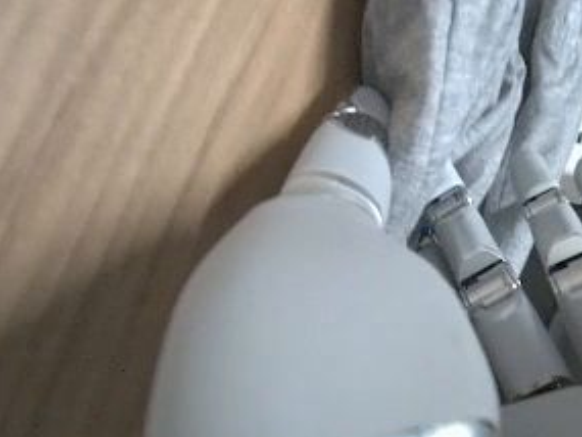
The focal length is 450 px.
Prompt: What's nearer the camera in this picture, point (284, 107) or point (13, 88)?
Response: point (13, 88)

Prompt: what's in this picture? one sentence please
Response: a white robotic hand with jointed fingers is touching or holding some grey fabric over a wood-grain surface.

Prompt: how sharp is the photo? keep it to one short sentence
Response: it's a bit soft and blurry overall.

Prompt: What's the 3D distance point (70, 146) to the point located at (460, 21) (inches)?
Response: 3.4

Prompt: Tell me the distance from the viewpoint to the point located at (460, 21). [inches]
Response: 4.4

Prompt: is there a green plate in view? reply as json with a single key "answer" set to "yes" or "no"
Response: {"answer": "no"}

